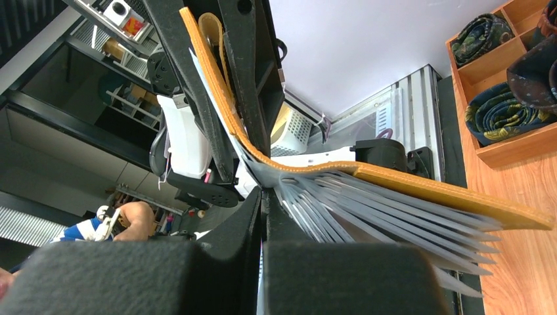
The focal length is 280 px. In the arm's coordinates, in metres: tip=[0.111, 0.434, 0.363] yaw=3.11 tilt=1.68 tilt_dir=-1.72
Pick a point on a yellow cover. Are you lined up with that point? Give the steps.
Yellow cover: pixel (517, 216)
Where the gripper would land if lowered straight down: (264, 192)
Error right in the image: about 0.085 m
Error up in the image: about -0.050 m
Image right, in the arm's axes = (cos(yaw), sin(yaw)) = (cos(3.11), sin(3.11)) = (-1.000, 0.032)
Image up, in the arm's axes = (-sin(yaw), cos(yaw)) = (-0.032, -1.000)
Move = error right * image right + error up * image up = 0.085 * (-1.000, 0.032) + (-0.050) * (-0.032, -1.000) = (-0.083, 0.053) m
New position = tip + move = (0.111, 0.434) + (-0.083, 0.053) = (0.028, 0.487) m
Length of the move = sqrt((-0.083)^2 + 0.053^2) = 0.098 m
Lined up (within 0.02 m)? 0.098 >= 0.02, so no
